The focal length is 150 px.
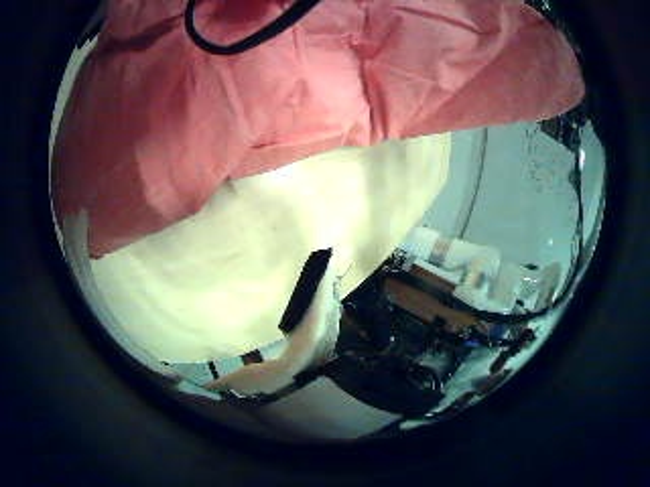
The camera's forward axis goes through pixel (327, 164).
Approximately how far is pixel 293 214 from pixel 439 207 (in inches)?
53.67

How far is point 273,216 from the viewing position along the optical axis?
13.4 centimetres

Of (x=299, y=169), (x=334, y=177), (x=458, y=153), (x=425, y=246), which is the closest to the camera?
(x=299, y=169)

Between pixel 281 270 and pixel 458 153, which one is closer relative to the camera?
pixel 281 270

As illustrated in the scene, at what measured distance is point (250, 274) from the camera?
12.7 cm

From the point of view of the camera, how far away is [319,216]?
0.168 metres

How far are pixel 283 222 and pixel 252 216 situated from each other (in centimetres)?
3.1

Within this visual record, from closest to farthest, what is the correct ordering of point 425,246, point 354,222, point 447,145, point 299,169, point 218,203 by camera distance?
point 218,203 → point 299,169 → point 354,222 → point 425,246 → point 447,145

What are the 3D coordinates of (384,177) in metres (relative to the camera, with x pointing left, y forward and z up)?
(-0.091, 0.235, -0.021)

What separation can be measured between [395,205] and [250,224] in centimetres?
25.2

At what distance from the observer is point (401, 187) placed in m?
0.278

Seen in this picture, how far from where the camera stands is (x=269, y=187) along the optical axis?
0.421 feet

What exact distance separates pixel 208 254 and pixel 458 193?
1353 mm

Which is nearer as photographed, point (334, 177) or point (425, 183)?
point (334, 177)

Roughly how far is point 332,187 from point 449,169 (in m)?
1.149

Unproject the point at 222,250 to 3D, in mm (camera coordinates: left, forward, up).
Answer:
(93, 108, -77)

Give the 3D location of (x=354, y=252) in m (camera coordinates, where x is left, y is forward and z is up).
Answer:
(-0.043, 0.225, -0.143)

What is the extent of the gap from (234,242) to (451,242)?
475 millimetres

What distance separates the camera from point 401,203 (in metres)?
0.292

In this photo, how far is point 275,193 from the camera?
0.133 meters

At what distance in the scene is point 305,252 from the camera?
0.165 m

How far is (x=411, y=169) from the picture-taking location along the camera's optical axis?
0.293m

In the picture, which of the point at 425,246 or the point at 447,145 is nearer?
the point at 425,246
